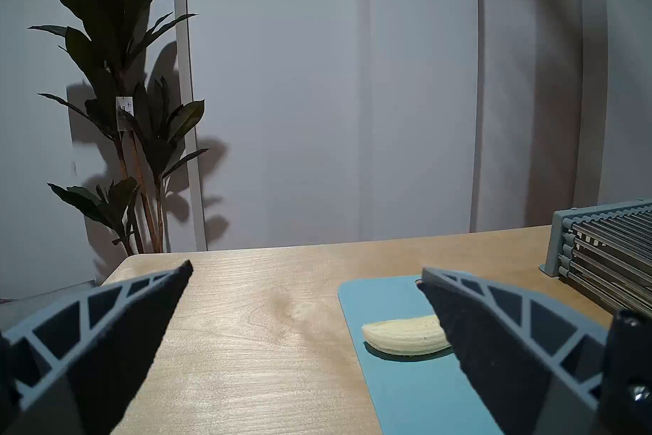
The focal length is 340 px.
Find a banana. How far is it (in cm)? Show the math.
Location: (405, 334)
Opposite edges: (403, 318), (408, 356)
Size in the image = √((408 − 403)² + (356 − 318)²) = 38 px
True size ≈ 3.4 cm
Distance from the camera = focal length × true size ÷ size in the image = 340 × 3.4 ÷ 38 = 30.4 cm
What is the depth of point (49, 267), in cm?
167.9
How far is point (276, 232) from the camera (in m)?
1.761
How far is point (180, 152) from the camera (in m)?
1.477
